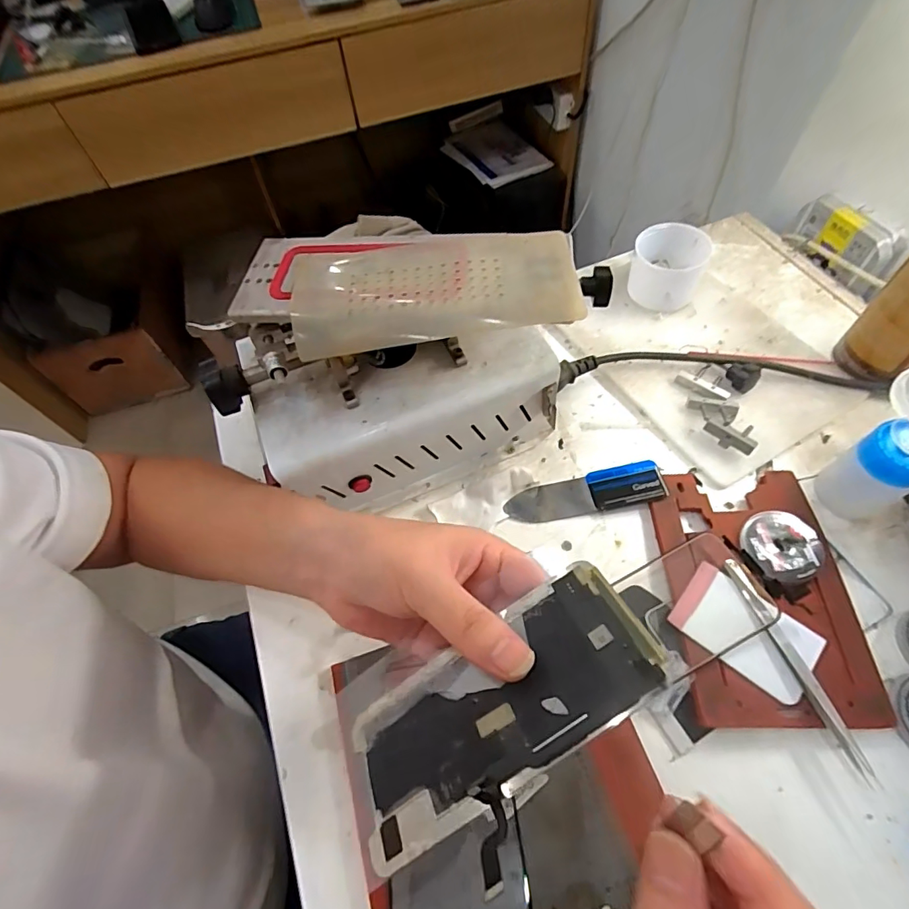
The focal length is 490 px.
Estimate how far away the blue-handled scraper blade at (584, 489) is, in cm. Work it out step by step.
Endpoints: (504, 512), (662, 478)
True size ~ 12.5 cm
Size in the image = sqrt((662 - 504)**2 + (512 - 478)**2) = 162 px
Depth = focal length * true size / size in the image = 490 * 12.5 / 162 = 37.8 cm
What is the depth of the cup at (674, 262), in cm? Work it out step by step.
Endpoints: (669, 222), (669, 313)
True size ~ 8.6 cm
Size in the image = 313 - 222 = 91 px
Depth = focal length * true size / size in the image = 490 * 8.6 / 91 = 46.3 cm
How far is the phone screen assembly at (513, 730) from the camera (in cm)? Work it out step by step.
Endpoints: (612, 584), (385, 860)
True size ~ 14.7 cm
Size in the image = sqrt((612 - 385)**2 + (860 - 584)**2) = 357 px
Depth = focal length * true size / size in the image = 490 * 14.7 / 357 = 20.2 cm
